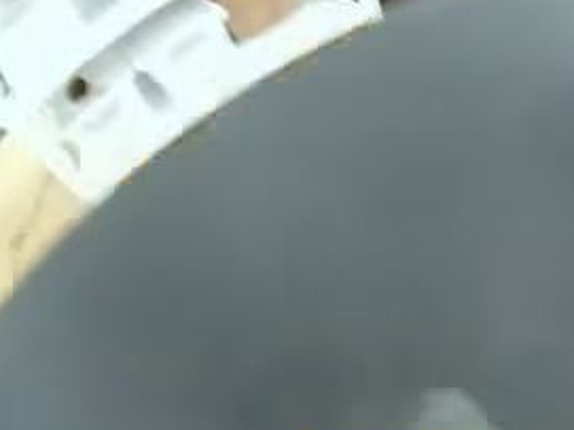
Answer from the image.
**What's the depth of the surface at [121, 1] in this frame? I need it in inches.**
43.6 inches

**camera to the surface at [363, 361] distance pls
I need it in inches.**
6.2 inches

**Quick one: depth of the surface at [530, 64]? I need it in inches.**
8.6 inches

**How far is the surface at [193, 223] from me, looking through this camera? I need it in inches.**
9.0 inches

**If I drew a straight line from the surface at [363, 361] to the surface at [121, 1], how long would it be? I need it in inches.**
50.2 inches

